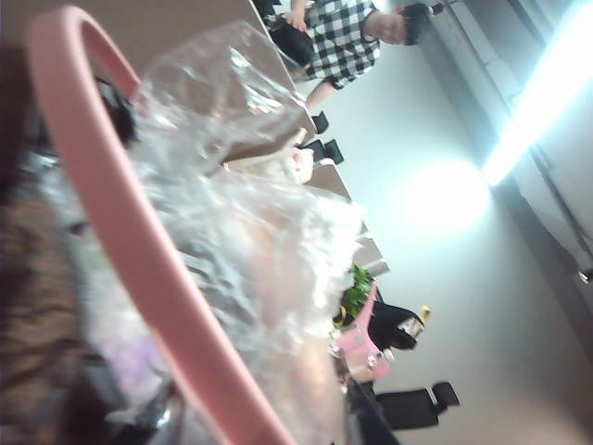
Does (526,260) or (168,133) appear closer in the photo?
(168,133)

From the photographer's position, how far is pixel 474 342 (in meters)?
4.706

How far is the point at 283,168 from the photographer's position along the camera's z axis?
0.978 meters

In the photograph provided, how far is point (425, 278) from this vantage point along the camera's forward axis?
4852 millimetres

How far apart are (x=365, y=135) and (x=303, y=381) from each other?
524.2 centimetres

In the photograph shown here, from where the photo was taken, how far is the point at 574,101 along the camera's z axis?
10.041 ft

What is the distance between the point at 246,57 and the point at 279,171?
2.586 ft

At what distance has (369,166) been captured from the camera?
5.147 metres

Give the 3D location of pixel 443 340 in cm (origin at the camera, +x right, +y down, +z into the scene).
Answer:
(155.9, 131.3, 474.1)

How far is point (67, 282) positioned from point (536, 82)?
3849mm

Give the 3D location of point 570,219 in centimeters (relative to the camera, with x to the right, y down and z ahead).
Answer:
(242.8, -4.2, 386.3)

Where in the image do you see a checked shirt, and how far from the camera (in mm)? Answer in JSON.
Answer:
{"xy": [347, 38], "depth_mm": 2112}

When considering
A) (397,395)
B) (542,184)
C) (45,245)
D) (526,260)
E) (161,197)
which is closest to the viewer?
(45,245)

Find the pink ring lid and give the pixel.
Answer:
[112, 233]

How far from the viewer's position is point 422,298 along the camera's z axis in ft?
15.820

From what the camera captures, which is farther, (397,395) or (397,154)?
(397,154)

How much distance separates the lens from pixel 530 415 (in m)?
4.545

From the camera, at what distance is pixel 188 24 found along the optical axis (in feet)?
1.930

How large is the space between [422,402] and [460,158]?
291.0 cm
